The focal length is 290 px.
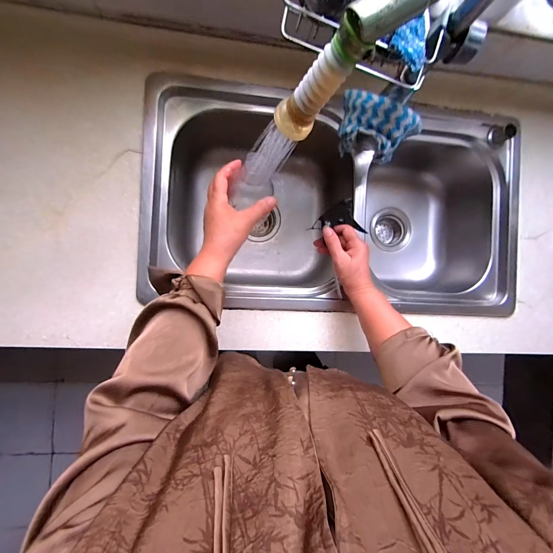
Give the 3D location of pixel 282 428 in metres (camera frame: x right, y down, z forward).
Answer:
(0.005, 0.127, 0.242)

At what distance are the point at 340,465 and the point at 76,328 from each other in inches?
18.54

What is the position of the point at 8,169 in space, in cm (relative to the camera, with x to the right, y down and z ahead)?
(-43.4, -17.4, 46.8)

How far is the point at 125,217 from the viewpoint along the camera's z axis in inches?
19.47

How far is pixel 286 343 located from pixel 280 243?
279 mm

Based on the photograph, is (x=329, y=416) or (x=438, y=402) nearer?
(x=329, y=416)

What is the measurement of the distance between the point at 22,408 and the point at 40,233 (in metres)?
1.499

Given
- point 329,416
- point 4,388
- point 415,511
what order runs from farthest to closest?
point 4,388
point 329,416
point 415,511

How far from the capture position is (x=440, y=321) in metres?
0.571

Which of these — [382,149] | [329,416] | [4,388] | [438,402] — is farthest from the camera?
[4,388]

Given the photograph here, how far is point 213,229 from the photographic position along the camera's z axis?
14.91 inches

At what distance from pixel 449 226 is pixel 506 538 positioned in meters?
0.667

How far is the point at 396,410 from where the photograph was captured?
0.270m

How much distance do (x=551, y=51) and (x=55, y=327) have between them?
104.3 centimetres

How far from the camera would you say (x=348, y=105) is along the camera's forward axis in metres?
0.463

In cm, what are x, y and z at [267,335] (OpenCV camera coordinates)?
(-1.7, 10.8, 52.5)

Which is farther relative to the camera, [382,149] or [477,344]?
[477,344]

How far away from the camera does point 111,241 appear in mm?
495

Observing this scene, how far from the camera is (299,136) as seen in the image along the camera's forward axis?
0.297 metres

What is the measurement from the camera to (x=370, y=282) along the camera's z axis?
0.482 meters

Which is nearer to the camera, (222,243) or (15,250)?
(222,243)

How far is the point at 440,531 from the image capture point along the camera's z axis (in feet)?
0.571

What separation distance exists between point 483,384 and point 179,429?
182.2 centimetres
